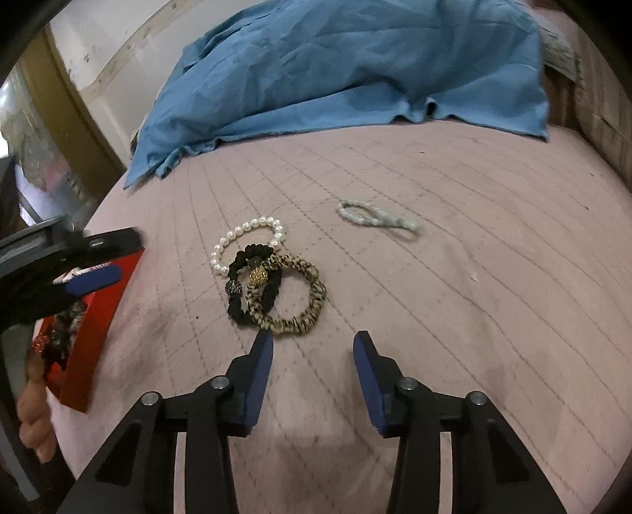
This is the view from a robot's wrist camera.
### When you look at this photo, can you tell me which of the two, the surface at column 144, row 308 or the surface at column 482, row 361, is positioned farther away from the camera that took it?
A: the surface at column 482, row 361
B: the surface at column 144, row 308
B

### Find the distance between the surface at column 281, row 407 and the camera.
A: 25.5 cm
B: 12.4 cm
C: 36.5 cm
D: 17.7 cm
B

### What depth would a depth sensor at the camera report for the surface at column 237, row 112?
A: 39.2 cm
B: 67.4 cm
A

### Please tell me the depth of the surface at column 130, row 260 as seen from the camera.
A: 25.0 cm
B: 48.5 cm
A

